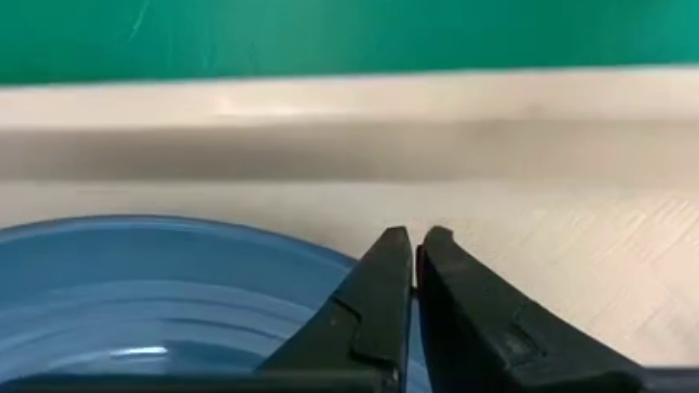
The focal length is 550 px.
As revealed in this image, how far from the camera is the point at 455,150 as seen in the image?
151 millimetres

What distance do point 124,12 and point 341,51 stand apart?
0.224 feet

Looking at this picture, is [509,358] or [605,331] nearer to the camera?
[509,358]

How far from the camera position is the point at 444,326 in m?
0.082

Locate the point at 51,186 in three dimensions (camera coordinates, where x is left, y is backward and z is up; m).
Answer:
(0.091, -0.172, 0.003)

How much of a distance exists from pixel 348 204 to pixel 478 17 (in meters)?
0.066

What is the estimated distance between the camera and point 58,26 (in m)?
0.170

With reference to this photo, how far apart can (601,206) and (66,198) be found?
0.160m

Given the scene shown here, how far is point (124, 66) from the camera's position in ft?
0.551

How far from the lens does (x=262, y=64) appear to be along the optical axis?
0.534 feet

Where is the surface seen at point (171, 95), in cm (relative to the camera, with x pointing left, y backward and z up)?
(4.6, -14.3, 2.6)

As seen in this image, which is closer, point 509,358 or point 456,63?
point 509,358

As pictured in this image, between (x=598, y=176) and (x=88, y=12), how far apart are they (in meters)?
0.159

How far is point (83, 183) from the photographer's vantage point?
0.170 meters

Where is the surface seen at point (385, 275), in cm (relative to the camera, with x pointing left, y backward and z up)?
(-0.6, -8.3, -1.2)

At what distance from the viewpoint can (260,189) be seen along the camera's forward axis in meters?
0.164

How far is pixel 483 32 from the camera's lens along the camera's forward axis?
6.09 inches

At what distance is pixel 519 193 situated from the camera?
15.6 cm

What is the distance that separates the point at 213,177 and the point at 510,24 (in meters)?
0.097
